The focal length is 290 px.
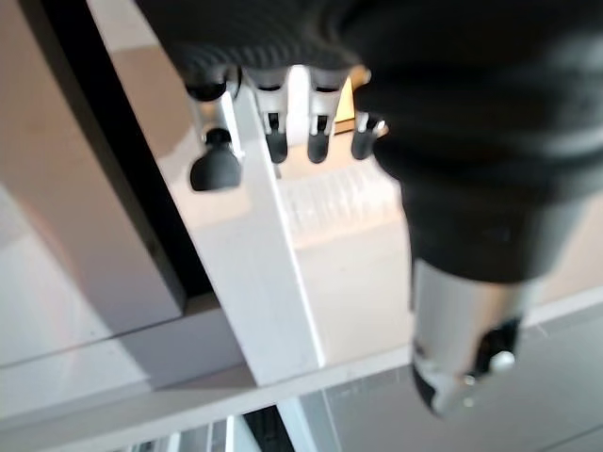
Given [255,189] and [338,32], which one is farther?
[255,189]

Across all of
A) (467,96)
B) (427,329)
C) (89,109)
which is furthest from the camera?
(89,109)

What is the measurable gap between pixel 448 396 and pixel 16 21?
0.165 m

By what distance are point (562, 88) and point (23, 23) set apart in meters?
0.140

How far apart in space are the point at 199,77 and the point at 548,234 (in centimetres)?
8.7

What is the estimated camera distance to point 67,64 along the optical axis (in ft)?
0.349

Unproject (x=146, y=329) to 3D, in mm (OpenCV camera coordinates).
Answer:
(-82, 44, 152)

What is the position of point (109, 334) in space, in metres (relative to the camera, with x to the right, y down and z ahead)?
(-0.100, 0.046, 0.150)

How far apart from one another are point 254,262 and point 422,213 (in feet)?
0.279

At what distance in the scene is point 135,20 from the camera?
88 millimetres

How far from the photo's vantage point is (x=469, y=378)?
69mm

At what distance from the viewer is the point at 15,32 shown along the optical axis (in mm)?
90

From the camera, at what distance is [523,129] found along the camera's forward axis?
0.045 m

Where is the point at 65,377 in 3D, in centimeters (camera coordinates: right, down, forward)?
(-12.7, 7.1, 15.6)

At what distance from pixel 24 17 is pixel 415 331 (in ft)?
0.484

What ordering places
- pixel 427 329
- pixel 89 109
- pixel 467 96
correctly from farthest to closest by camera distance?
pixel 89 109, pixel 427 329, pixel 467 96

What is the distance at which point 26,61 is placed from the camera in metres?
0.094

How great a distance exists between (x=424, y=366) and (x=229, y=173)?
0.243ft

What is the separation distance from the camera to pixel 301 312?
0.479 feet

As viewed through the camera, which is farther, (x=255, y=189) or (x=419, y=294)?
(x=255, y=189)

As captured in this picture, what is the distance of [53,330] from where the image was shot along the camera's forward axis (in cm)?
14.3

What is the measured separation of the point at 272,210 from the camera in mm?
120

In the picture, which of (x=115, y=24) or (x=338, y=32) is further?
(x=115, y=24)
